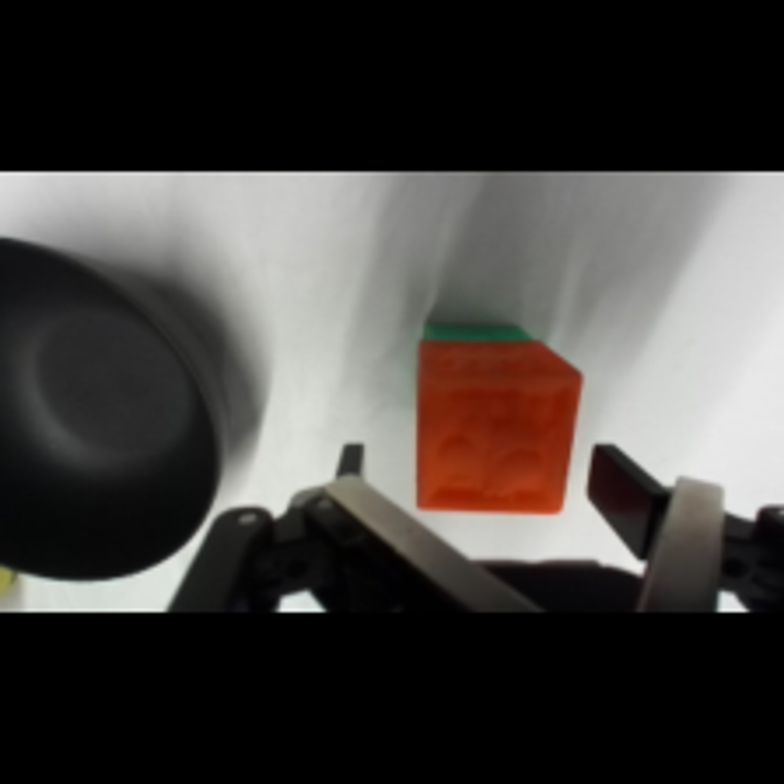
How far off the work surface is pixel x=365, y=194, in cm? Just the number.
0.0
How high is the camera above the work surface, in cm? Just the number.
24.0
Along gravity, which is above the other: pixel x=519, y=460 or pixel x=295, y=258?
pixel x=519, y=460
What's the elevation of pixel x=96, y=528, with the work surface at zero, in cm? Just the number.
3.4
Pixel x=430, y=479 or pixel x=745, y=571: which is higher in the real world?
pixel x=745, y=571
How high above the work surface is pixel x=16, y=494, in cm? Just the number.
3.2
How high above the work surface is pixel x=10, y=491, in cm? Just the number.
3.2
